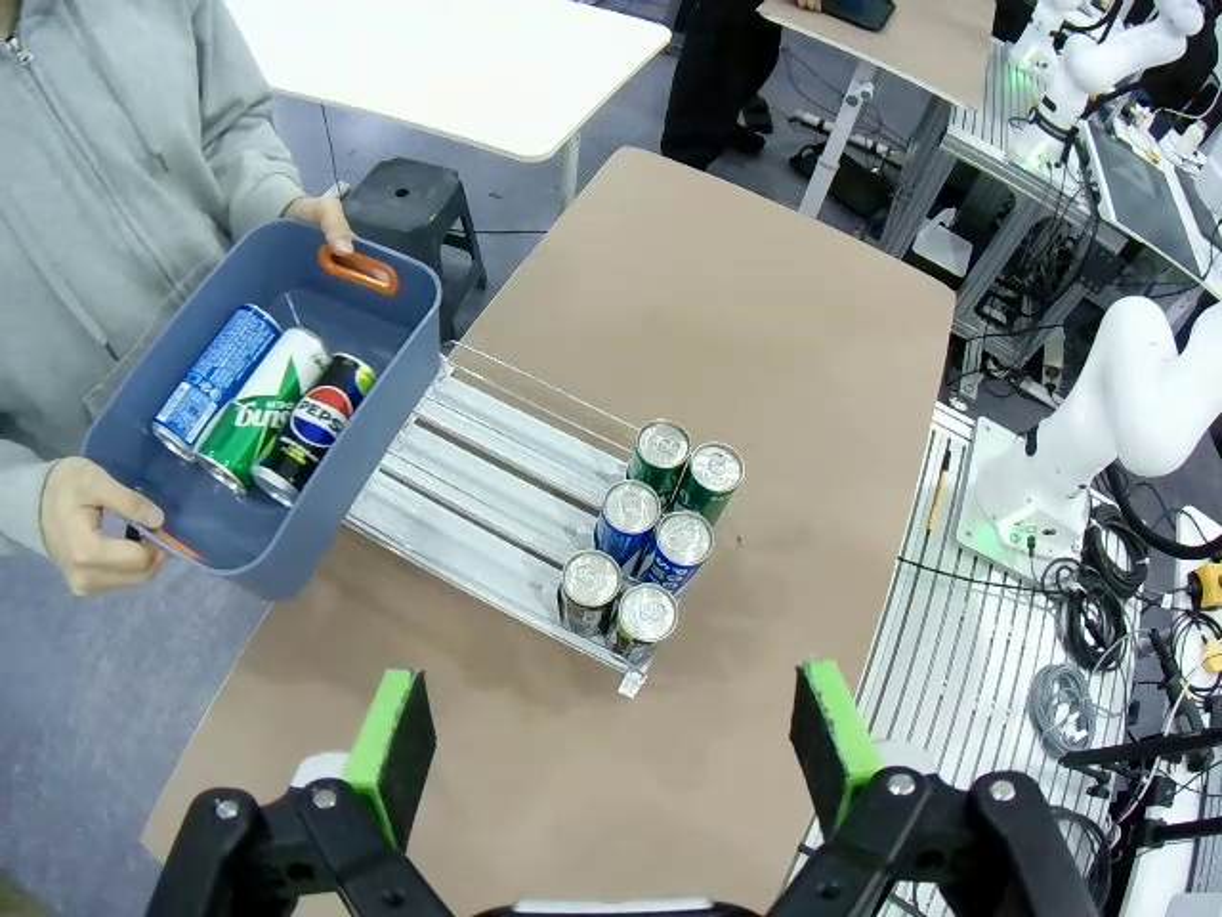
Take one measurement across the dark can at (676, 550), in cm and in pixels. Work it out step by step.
Actual size ~ 4.7 cm
Opposite edges: (653, 541), (702, 561)
Apparent size = sqrt((702 - 653)**2 + (561 - 541)**2) = 53 px
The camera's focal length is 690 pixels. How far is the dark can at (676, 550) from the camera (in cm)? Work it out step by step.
Depth = focal length * actual size / apparent size = 690 * 4.7 / 53 = 61.2 cm
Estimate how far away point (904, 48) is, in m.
1.407
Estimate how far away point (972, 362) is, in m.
2.009
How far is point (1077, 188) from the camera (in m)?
1.452
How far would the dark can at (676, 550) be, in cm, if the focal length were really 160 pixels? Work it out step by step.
Depth = focal length * actual size / apparent size = 160 * 4.7 / 53 = 14.2 cm
